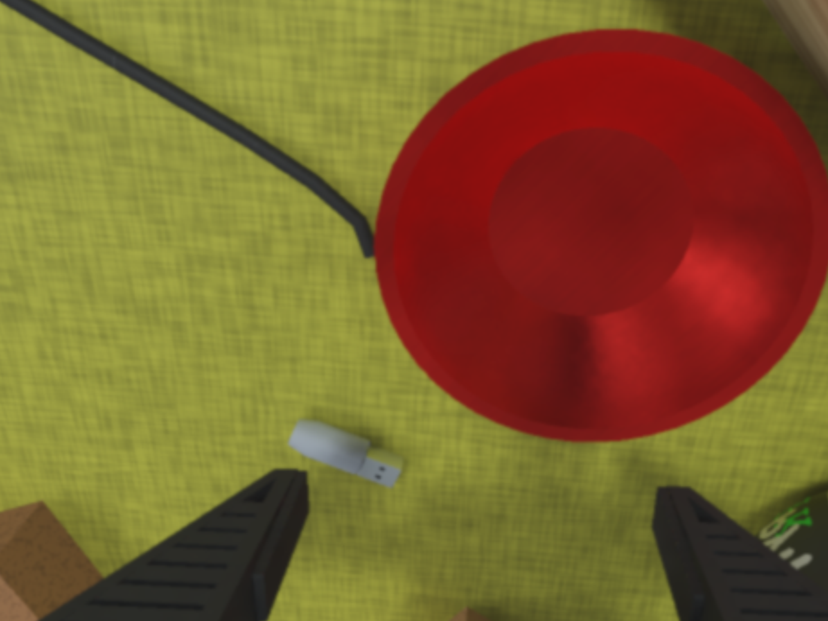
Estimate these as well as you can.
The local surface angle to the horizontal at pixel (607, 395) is 47 deg.
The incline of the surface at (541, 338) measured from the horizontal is 41 deg.
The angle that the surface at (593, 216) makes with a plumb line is 90 deg.
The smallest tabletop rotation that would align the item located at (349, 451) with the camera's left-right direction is 22 deg.
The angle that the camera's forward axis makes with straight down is 31 deg.
